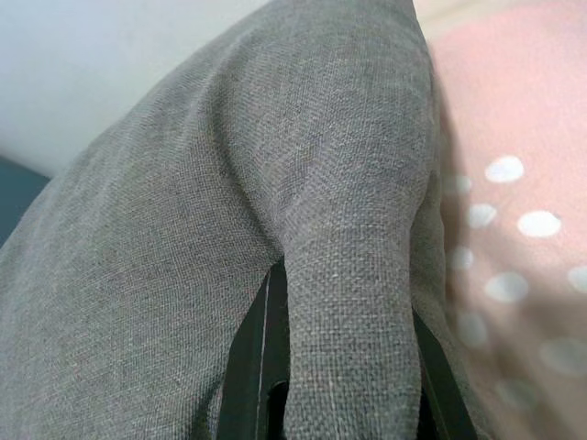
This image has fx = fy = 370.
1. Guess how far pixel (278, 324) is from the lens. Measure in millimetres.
72 millimetres
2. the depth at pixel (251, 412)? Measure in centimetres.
6.1 centimetres
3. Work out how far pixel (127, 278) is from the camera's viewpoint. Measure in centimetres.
11.0 centimetres
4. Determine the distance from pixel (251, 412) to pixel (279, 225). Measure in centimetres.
4.6 centimetres
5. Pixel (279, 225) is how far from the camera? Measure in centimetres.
9.6 centimetres
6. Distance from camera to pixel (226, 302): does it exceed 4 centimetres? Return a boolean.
true
